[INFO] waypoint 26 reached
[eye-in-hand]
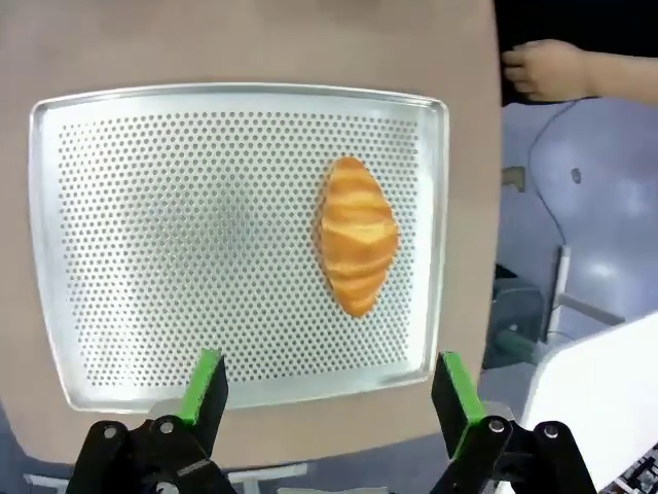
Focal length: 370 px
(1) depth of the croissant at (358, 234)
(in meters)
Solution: approximately 0.307 meters
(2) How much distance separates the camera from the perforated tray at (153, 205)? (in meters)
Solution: approximately 0.303 meters
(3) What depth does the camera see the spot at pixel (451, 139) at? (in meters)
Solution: approximately 0.366 meters
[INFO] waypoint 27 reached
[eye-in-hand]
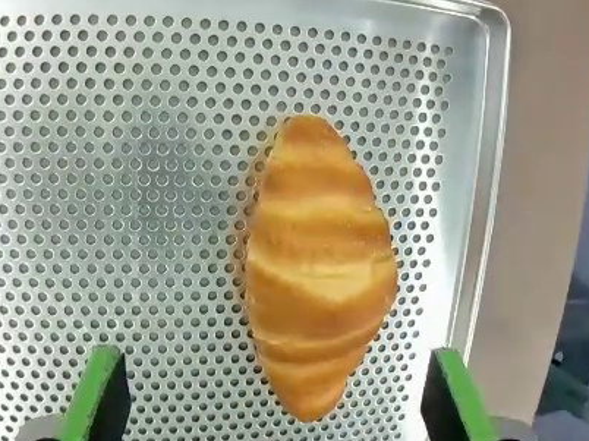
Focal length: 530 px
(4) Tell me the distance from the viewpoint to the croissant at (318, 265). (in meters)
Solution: approximately 0.210 meters
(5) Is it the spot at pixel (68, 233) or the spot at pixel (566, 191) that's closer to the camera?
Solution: the spot at pixel (68, 233)
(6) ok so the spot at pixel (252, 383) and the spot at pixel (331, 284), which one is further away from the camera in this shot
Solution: the spot at pixel (252, 383)
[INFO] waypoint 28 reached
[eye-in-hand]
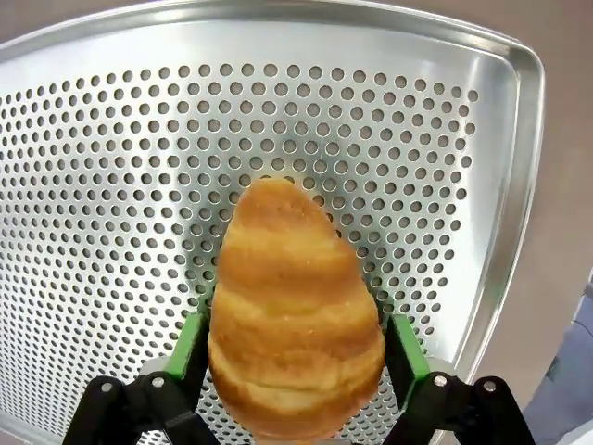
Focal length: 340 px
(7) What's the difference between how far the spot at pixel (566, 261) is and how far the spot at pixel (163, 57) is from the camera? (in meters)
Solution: approximately 0.035 meters
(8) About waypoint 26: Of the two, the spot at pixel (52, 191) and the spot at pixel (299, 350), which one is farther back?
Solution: the spot at pixel (299, 350)
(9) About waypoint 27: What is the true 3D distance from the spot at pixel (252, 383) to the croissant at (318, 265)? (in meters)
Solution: approximately 0.094 meters
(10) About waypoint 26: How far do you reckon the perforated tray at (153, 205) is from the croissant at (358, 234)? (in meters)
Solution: approximately 0.181 meters
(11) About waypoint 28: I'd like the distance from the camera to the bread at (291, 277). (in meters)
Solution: approximately 0.102 meters
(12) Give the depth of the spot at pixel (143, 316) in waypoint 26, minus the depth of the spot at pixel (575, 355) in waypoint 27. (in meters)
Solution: -0.645 meters
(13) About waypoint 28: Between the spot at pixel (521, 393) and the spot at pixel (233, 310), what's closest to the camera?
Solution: the spot at pixel (233, 310)
